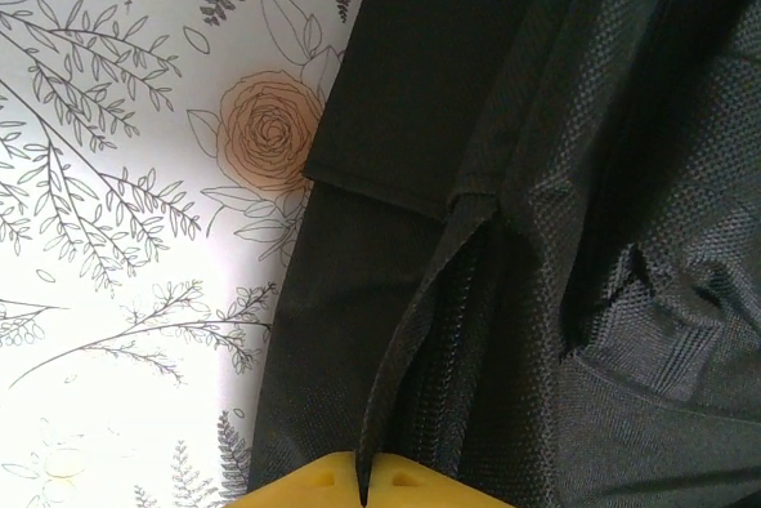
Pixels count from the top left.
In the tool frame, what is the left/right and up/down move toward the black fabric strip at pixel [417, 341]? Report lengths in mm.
right by 10 mm, up by 24 mm
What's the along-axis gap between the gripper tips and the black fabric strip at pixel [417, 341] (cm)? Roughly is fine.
1 cm
